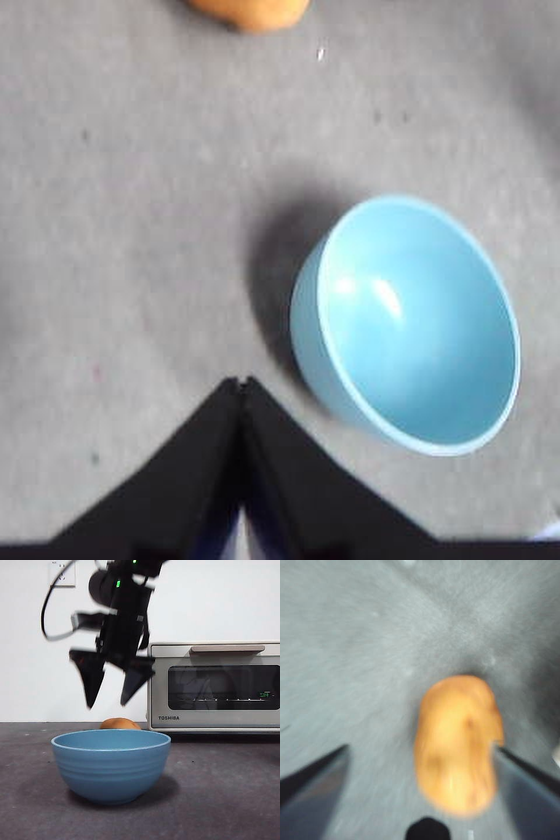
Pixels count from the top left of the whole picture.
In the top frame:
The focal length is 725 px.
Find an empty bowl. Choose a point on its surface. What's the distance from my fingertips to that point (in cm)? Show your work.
Where the fingertips would meet: pixel (245, 430), depth ≈ 12.3 cm
Empty bowl: pixel (412, 327), depth ≈ 38.4 cm
Ahead = object depth - fingertip depth = 38.4 - 12.3 = 26.1 cm
Right of the fingertips ≈ 9.0 cm
Down from the fingertips ≈ 0.8 cm
Distance = √(ahead² + right² + down²) = √(26.1² + 9.0² + 0.8²) = 27.6 cm
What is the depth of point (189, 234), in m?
0.353
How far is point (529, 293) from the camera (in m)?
0.462
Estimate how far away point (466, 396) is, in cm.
35.2
